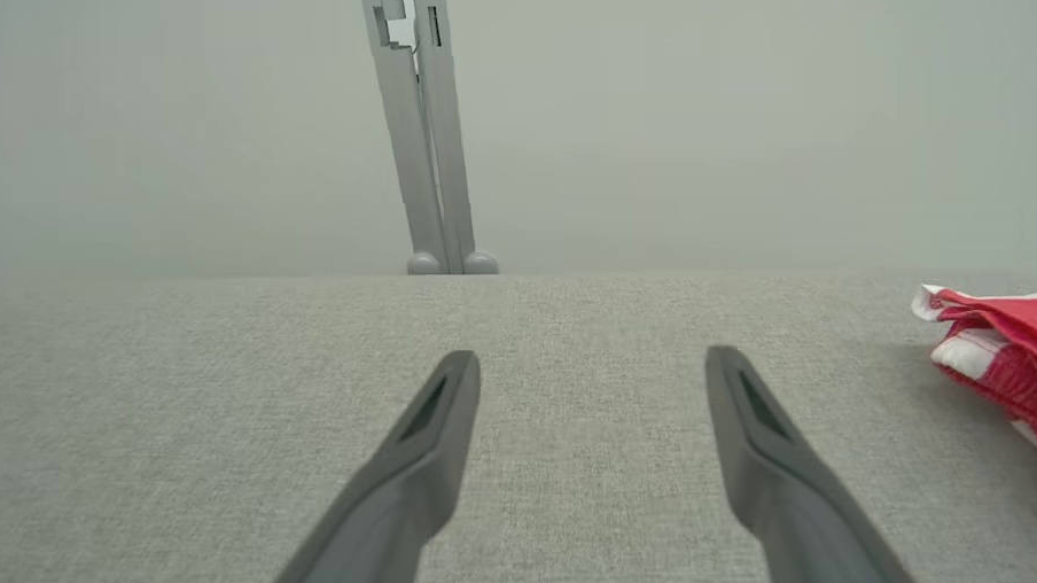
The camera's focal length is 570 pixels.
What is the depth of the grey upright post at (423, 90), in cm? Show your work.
Actual span ≈ 8.0 cm
Edges: (382, 98), (455, 85)
Apparent span = sqrt((455 - 382)^2 + (98 - 85)^2) = 74 px
Depth = focal length * actual span / apparent span = 570 * 8.0 / 74 = 61.6 cm
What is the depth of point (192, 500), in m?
0.215
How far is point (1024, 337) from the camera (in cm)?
21.5
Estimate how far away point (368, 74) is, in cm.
58.2
